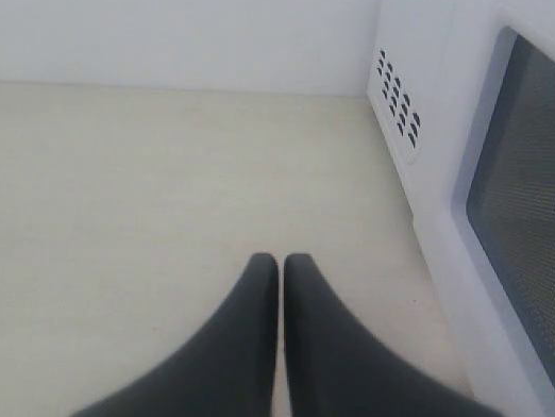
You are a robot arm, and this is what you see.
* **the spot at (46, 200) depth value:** 47.6 cm
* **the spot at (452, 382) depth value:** 33.7 cm
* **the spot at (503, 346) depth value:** 28.9 cm
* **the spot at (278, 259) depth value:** 11.0 cm
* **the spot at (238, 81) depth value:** 67.9 cm
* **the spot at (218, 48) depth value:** 64.9 cm
